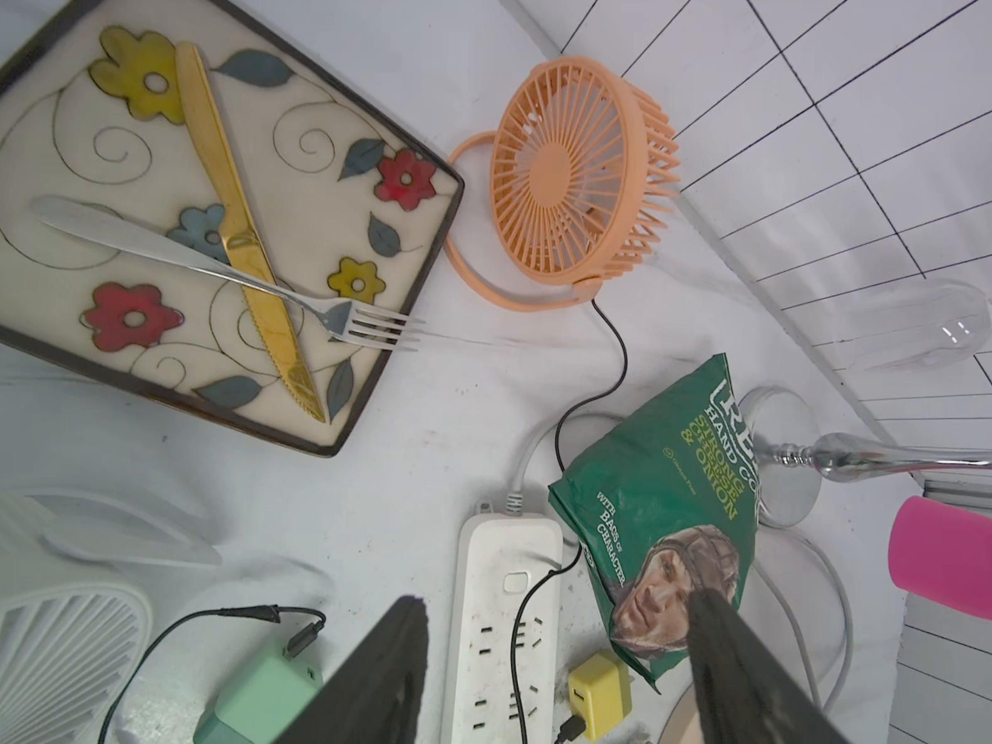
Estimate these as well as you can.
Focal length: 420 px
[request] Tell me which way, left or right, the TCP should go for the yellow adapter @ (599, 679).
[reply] right
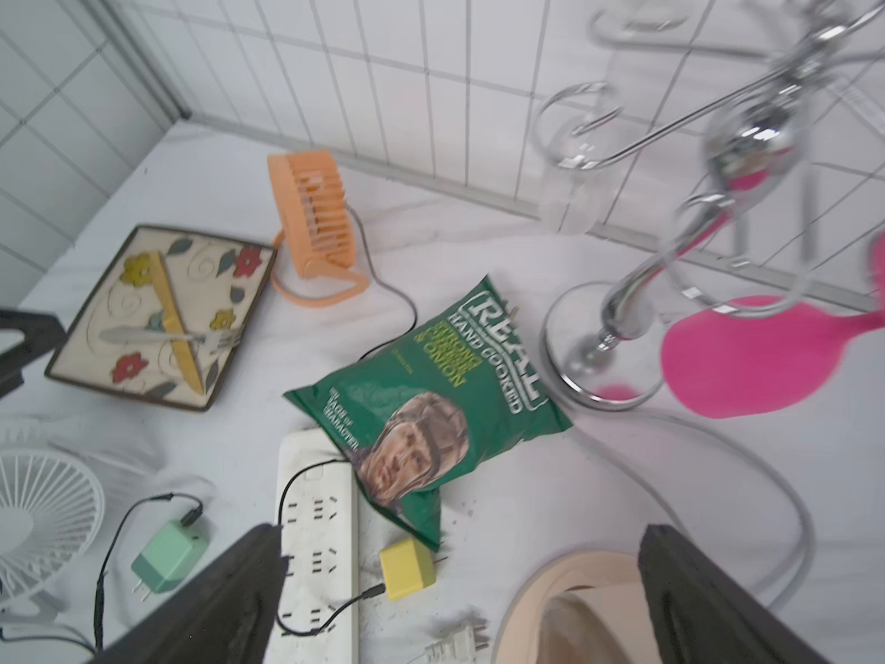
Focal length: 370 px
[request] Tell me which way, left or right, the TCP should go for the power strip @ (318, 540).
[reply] left
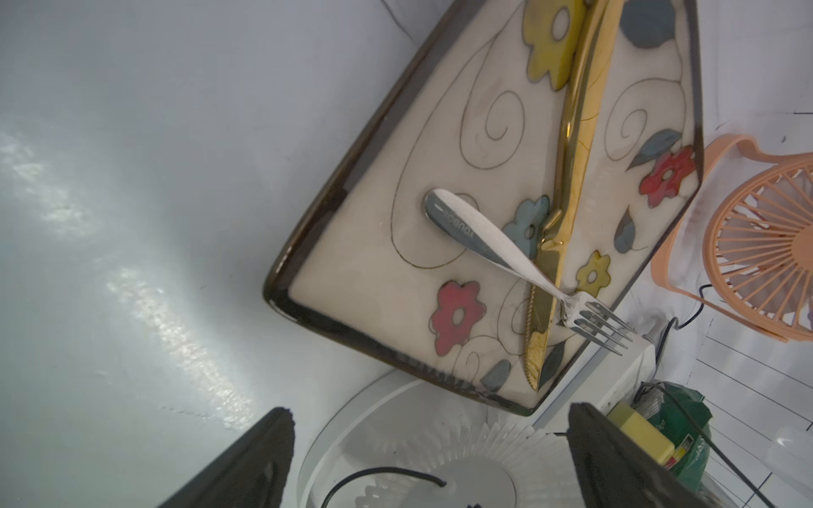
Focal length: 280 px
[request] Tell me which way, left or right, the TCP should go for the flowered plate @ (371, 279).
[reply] left
